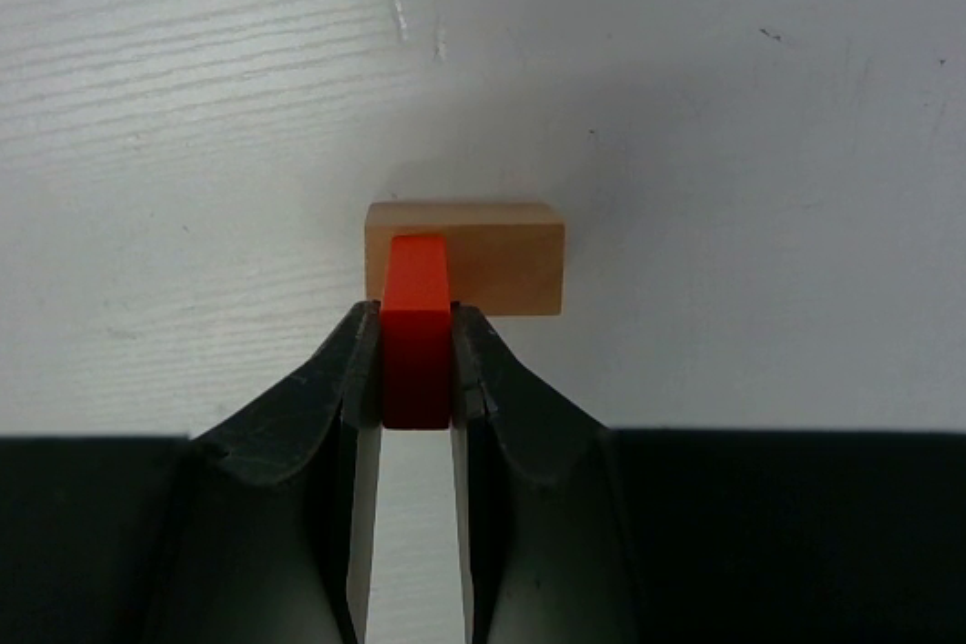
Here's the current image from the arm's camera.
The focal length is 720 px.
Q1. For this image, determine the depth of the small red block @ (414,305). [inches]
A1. 5.2 inches

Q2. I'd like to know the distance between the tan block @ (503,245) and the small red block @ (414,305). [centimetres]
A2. 5.1 centimetres

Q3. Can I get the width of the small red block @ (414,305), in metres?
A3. 0.012 metres

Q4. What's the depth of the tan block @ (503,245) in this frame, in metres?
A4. 0.176 metres

